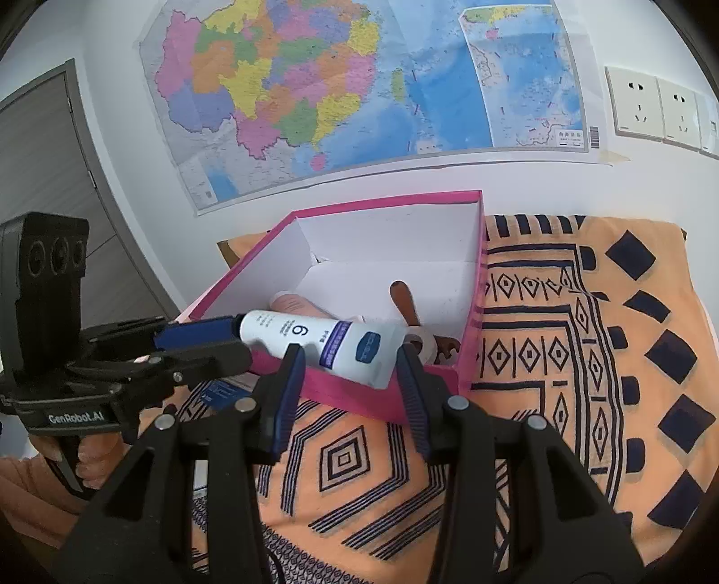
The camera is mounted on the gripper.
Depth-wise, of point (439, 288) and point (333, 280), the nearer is point (439, 288).
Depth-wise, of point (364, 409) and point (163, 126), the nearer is point (364, 409).
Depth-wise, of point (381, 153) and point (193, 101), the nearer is point (381, 153).
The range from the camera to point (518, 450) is 6 cm.
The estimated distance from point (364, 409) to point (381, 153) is 33 cm.
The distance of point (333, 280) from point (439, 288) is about 17 cm.
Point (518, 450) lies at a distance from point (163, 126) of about 90 cm.
